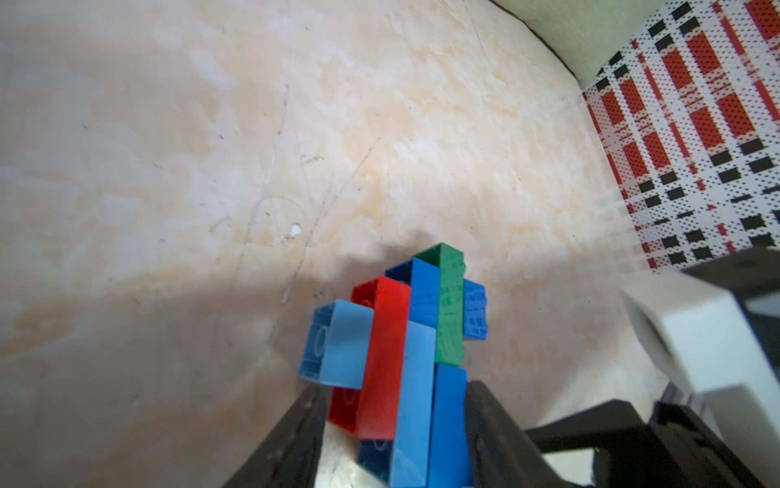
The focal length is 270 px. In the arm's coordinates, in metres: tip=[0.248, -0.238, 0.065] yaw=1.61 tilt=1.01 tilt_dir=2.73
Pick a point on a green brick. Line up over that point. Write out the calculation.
Green brick: pixel (443, 255)
Where the gripper would land: (361, 391)
Error right in the image ≈ 0.052 m
Error up in the image ≈ 0.066 m
Image right, in the arm's axes = (cos(yaw), sin(yaw)) = (cos(1.61), sin(1.61)) = (-0.039, 0.999)
Image up, in the arm's axes = (-sin(yaw), cos(yaw)) = (-0.999, -0.039)
Move = error right × image right + error up × image up = 0.052 × (-0.039, 0.999) + 0.066 × (-0.999, -0.039) = (-0.068, 0.049) m
Goal = tip + move = (0.248, -0.238) + (-0.068, 0.049) = (0.180, -0.189) m
Distance to move = √((-0.068)² + 0.049²) = 0.084 m
Lined up already (within 0.02 m)? 0.084 ≥ 0.02, so no
